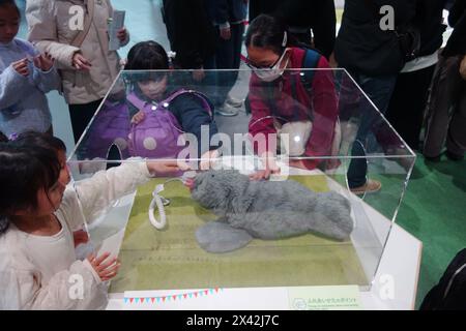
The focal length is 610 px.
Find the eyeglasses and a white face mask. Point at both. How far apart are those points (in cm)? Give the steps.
Eyeglasses: pixel (265, 66), depth: about 208.9 cm
White face mask: pixel (272, 70), depth: about 210.2 cm
Difference across the image: about 2.9 cm
Depth difference = 210.2 - 208.9 = 1.3 cm
Distance = sqrt(difference across the image^2 + depth difference^2) = sqrt(2.9^2 + 1.3^2) = 3.2 cm
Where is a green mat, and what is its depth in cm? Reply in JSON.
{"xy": [232, 267], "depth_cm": 166.6}
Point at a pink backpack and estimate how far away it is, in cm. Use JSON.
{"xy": [158, 127], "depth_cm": 199.8}
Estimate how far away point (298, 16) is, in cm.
247.4
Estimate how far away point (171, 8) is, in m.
2.510
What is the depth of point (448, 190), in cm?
271.7
